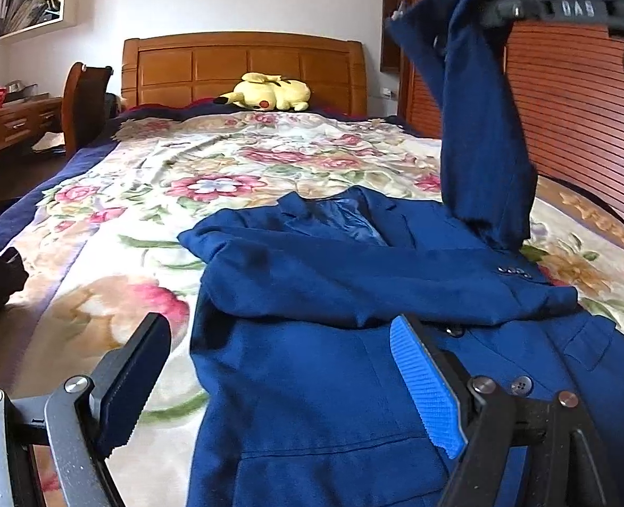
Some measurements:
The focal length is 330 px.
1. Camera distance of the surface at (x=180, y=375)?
234 millimeters
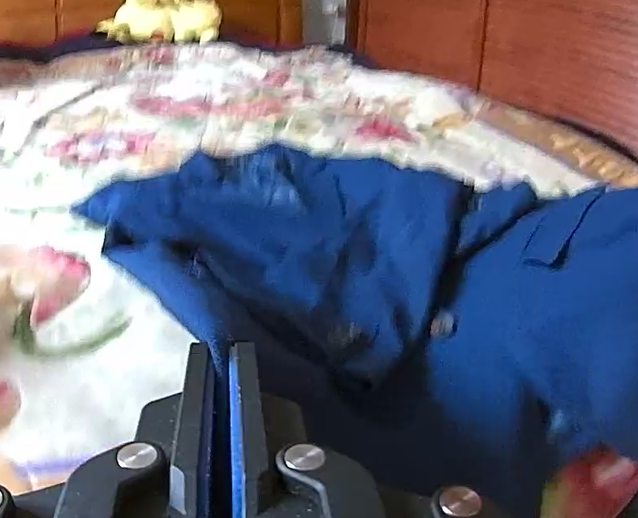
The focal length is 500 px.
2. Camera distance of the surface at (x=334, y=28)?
2164 millimeters
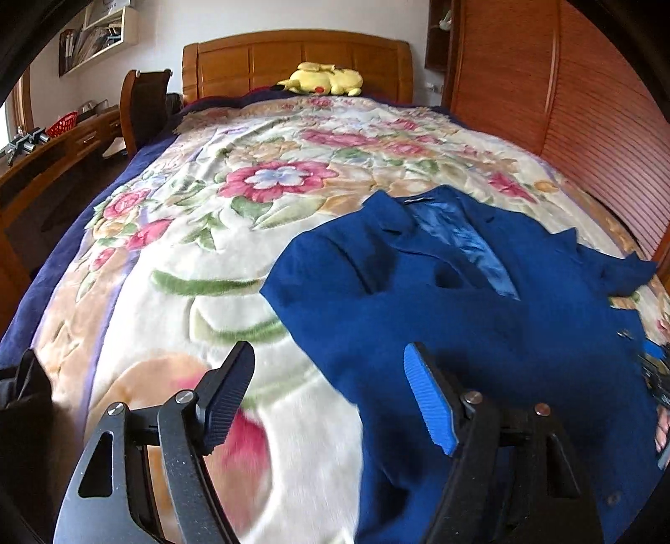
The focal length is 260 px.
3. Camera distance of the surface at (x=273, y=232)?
295 millimeters
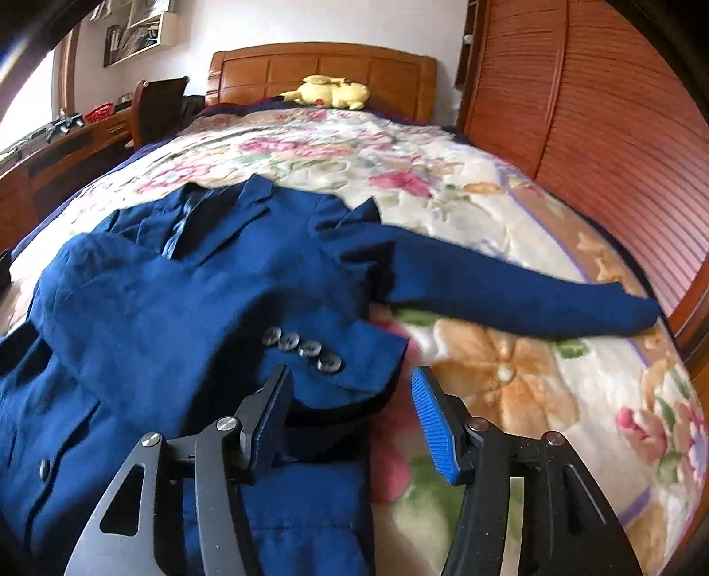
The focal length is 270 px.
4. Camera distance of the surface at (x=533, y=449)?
61 millimeters
